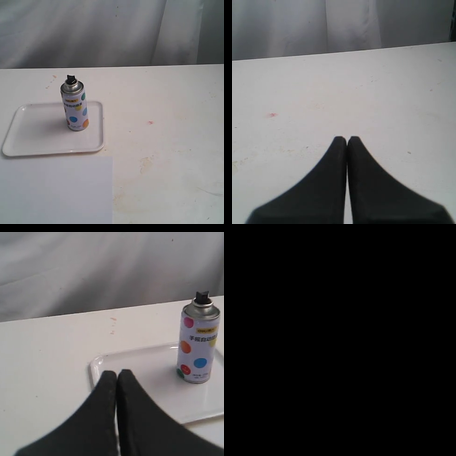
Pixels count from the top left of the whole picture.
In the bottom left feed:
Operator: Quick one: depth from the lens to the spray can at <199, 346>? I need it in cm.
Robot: 43.5 cm.
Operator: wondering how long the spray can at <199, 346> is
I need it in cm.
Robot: 16.5 cm.
